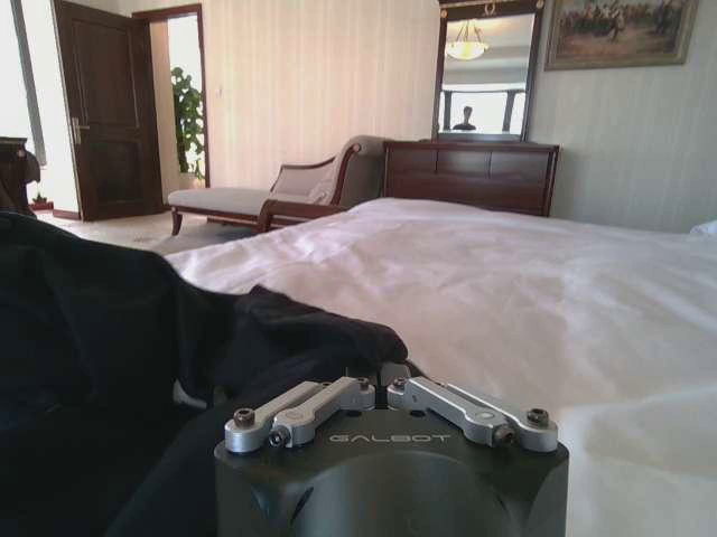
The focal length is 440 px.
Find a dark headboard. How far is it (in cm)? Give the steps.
Location: (509, 178)
Endpoints: (385, 164), (554, 181)
Apparent size = sqrt((554 - 385)^2 + (181 - 164)^2) = 170 px
Physical size: about 113.0 cm
Distance from the camera = focal length * physical size / apparent size = 440 * 113.0 / 170 = 292.5 cm
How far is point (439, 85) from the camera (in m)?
3.31
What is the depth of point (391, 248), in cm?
86.2
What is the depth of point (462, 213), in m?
1.33
